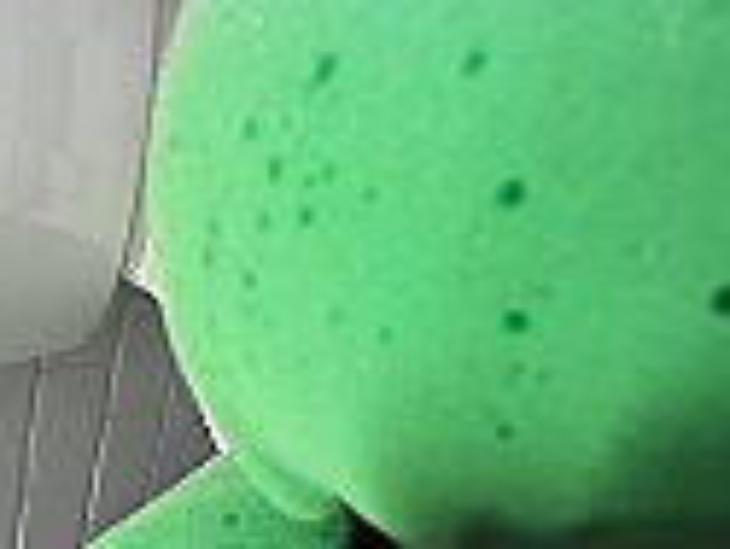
depth of the spot at (178, 429)
Give it in centimeters. 68.8 centimeters
Find which of the spot at (160, 487) and the spot at (20, 382) lies farther from the camera. the spot at (160, 487)
Estimate the camera's range to the spot at (26, 458). Give it in centimeters. 53.0 centimeters
